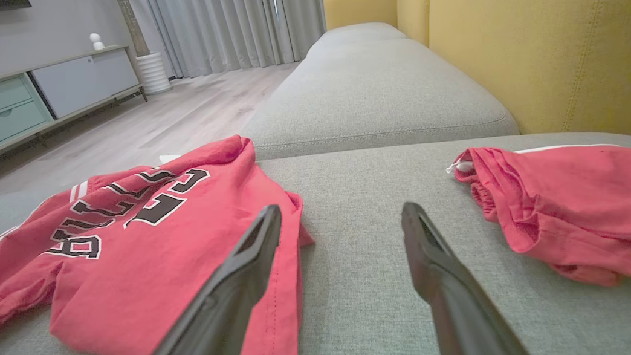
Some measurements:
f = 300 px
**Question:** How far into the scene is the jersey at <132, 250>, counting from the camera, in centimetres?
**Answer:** 24.2

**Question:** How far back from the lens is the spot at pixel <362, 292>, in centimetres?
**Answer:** 20.1

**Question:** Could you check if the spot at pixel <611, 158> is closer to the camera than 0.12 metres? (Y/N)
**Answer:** N

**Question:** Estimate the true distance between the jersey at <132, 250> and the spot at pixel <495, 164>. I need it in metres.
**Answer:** 0.294

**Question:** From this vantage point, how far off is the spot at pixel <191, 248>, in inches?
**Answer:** 9.3

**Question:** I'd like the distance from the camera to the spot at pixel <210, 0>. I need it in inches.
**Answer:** 129.6

